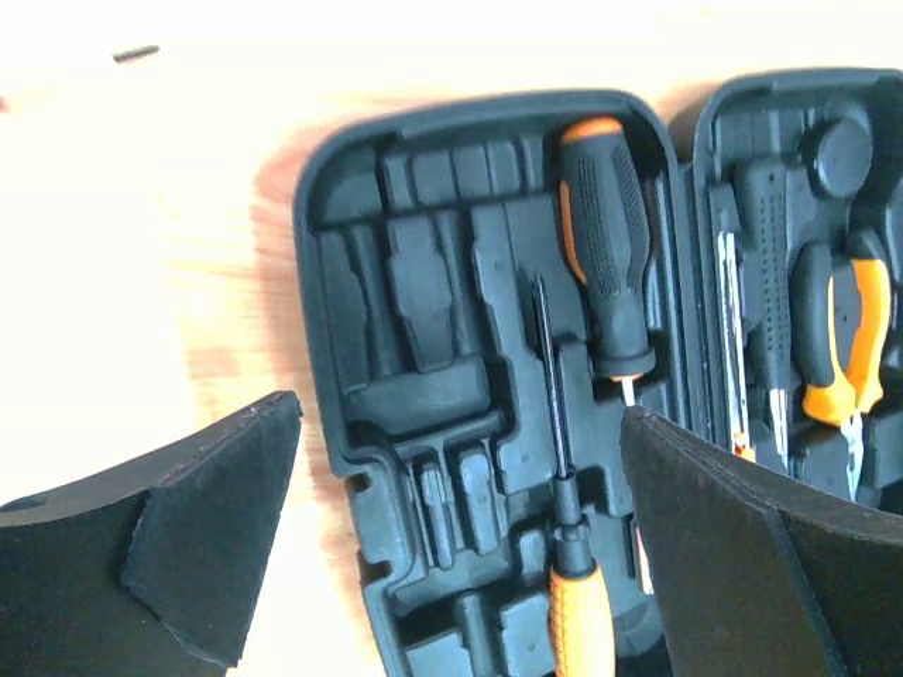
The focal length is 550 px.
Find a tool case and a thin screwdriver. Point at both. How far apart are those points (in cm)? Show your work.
Tool case: pixel (428, 217), depth ≈ 18.5 cm
Thin screwdriver: pixel (603, 212), depth ≈ 19.8 cm
Gap in the image plane ≈ 6.2 cm
Depth gap = 19.8 - 18.5 = 1.3 cm
Straight-line distance = √(gap in the image plane² + depth gap²) = √(6.2² + 1.3²) = 6.3 cm
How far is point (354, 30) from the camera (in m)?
0.189
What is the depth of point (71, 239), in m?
0.168
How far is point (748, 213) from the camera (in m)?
0.236
